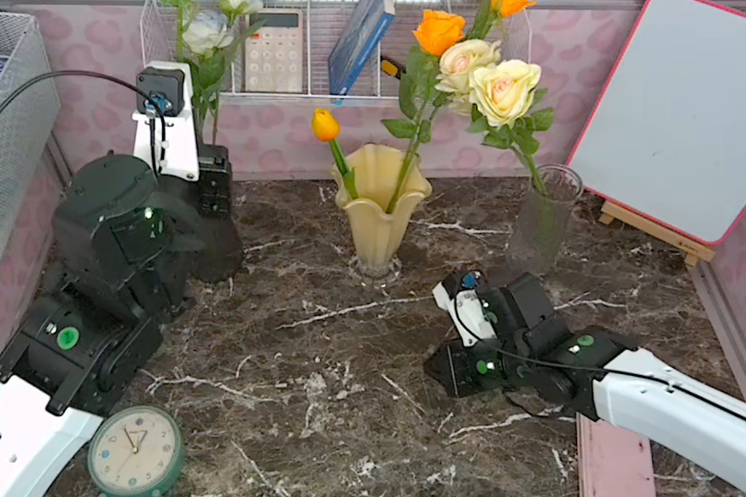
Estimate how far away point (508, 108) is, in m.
0.680
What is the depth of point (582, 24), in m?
1.031
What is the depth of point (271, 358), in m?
0.992
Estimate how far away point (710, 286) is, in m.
1.094
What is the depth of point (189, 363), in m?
0.983
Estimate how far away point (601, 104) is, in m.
1.062
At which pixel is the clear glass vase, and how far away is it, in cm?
(554, 187), 100.2 cm
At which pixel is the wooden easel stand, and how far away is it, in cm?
(692, 252), 107.5 cm
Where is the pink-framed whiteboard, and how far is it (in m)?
(690, 121), 0.926 m
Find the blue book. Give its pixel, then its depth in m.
(358, 44), 0.913 m
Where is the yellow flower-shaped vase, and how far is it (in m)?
(375, 228), 0.940 m
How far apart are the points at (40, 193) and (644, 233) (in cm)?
110.4
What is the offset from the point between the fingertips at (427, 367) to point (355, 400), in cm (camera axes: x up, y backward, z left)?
-7.0, -9.7, 9.2
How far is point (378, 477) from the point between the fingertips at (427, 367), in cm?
17.0
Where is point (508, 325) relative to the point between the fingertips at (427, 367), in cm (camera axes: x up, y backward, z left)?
8.1, 17.1, -6.2
